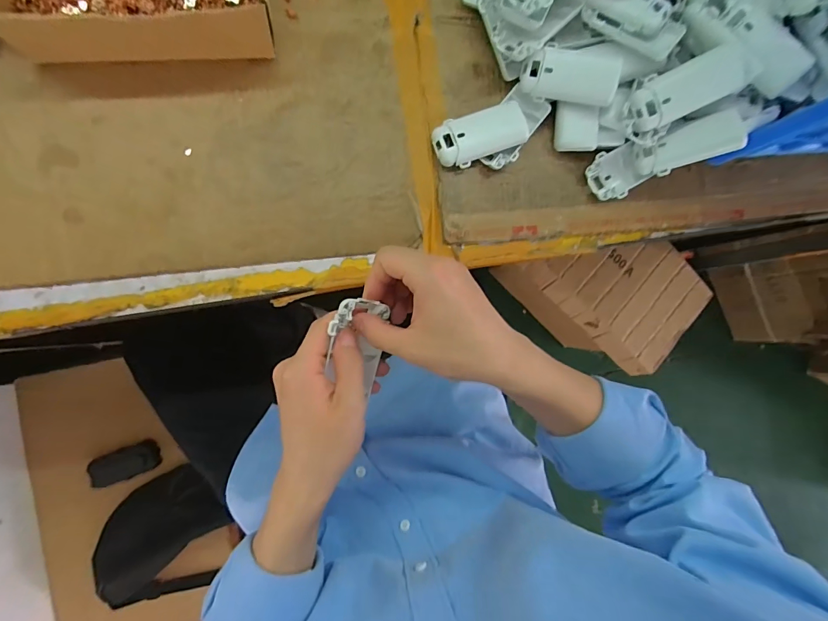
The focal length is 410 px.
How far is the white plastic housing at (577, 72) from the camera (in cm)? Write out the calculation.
Opposite edges: (525, 65), (620, 80)
True size ≈ 9.7 cm
Size in pixels = √((620 − 525)² + (80 − 65)²) = 96 px
Depth = focal length × true size ÷ size in pixels = 410 × 9.7 ÷ 96 = 41.4 cm
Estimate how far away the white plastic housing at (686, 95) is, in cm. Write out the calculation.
Opposite edges: (625, 117), (746, 61)
True size ≈ 12.9 cm
Size in pixels = √((746 − 625)² + (117 − 61)²) = 133 px
Depth = focal length × true size ÷ size in pixels = 410 × 12.9 ÷ 133 = 39.8 cm
